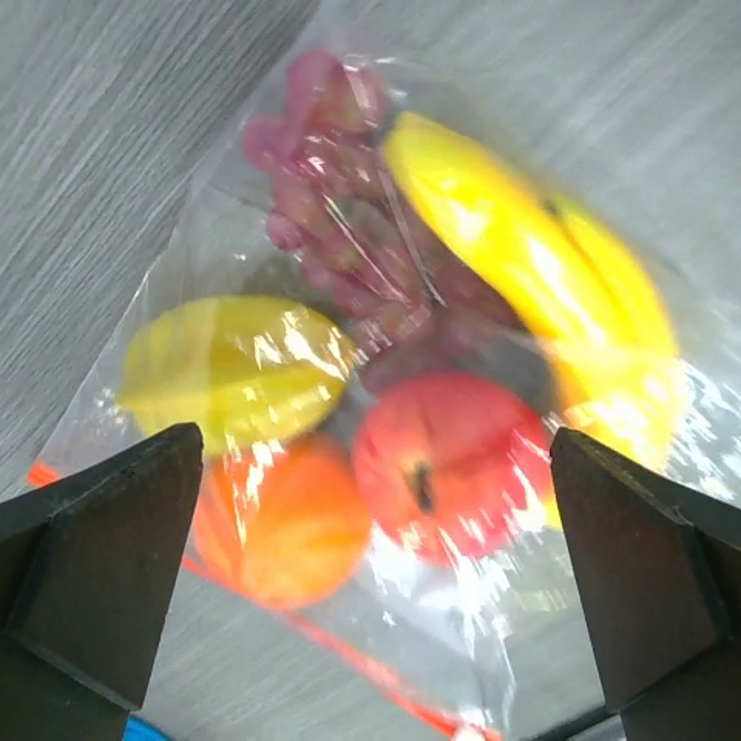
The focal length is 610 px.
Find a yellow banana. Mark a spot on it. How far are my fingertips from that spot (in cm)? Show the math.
Where the fingertips would meet: pixel (373, 443), depth ~ 14.9 cm
Yellow banana: pixel (570, 278), depth ~ 18.8 cm
Ahead = object depth - fingertip depth = 18.8 - 14.9 = 3.9 cm
Right of the fingertips ~ 6.1 cm
Down from the fingertips ~ -4.6 cm
Total distance = sqrt(ahead**2 + right**2 + down**2) = sqrt(3.9**2 + 6.1**2 + (-4.6)**2) = 8.6 cm
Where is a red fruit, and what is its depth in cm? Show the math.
Pixel: (450, 454)
Edges: (385, 393), (510, 526)
Size in the image = sqrt((510 - 385)**2 + (526 - 393)**2) = 183 px
Actual size ~ 6.6 cm
Depth = focal length * actual size / size in the image = 610 * 6.6 / 183 = 22.0 cm
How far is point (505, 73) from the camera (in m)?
0.216
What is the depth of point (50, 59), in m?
0.217
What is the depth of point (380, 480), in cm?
22.5
